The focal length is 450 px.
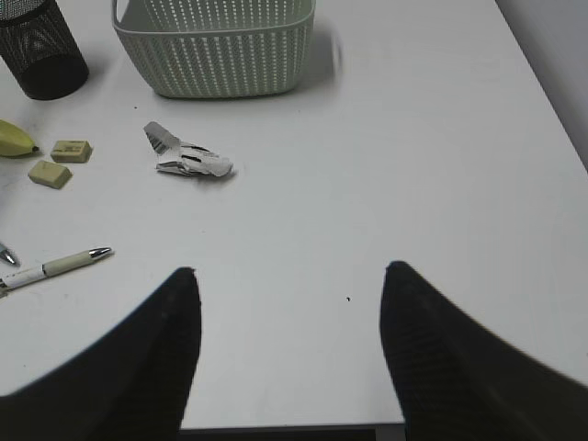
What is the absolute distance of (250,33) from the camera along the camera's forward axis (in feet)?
1.43

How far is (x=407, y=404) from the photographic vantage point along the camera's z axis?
102mm

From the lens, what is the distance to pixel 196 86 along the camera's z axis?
0.49 meters

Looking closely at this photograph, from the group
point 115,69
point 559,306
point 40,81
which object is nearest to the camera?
point 559,306

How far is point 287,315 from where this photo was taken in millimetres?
354

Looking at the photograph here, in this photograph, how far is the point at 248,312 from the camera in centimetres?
35.7

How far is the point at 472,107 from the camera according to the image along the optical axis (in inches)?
19.04

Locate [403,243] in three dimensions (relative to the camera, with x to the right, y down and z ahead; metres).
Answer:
(0.093, 0.034, 0.389)

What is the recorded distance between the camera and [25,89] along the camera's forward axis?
0.52m

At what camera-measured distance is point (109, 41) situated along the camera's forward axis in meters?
0.59

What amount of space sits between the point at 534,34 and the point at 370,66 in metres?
0.21

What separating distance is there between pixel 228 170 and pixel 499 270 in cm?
25.7

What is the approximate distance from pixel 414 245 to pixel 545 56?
31.9 cm

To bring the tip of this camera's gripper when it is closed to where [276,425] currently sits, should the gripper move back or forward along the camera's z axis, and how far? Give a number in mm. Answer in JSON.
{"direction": "forward", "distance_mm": 189}

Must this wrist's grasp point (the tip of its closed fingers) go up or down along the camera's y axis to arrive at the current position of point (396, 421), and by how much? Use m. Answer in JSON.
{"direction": "down", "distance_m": 0.122}

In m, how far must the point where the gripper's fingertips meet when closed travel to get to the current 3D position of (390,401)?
0.23

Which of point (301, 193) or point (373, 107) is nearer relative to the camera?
point (301, 193)

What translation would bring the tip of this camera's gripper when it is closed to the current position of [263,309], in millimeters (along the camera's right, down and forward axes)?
(-25, 59, 237)

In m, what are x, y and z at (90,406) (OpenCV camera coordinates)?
(-0.029, 0.028, 0.063)

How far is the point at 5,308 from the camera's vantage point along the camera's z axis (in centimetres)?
37.0

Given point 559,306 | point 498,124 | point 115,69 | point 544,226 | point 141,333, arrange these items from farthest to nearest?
point 115,69
point 498,124
point 544,226
point 559,306
point 141,333

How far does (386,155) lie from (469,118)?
103mm

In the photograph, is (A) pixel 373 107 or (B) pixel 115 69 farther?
(B) pixel 115 69

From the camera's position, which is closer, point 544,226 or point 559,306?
point 559,306

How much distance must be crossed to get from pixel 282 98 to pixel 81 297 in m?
0.29

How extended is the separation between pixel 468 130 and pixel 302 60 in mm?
187

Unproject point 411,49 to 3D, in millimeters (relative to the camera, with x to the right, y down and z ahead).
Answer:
(140, -187, 550)
